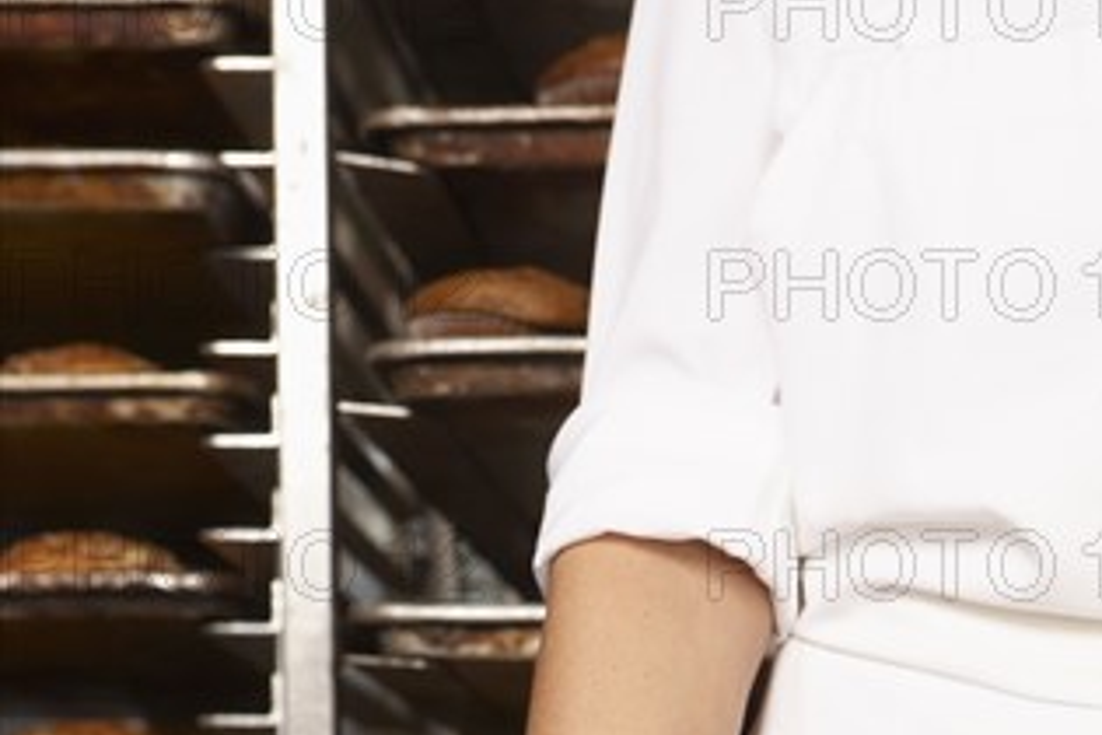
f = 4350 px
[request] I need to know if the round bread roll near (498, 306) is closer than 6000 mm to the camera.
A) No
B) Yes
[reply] B
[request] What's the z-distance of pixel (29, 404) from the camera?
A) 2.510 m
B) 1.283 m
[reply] A
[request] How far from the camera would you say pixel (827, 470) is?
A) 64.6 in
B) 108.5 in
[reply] A
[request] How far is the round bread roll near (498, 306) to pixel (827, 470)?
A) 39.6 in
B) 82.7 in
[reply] A
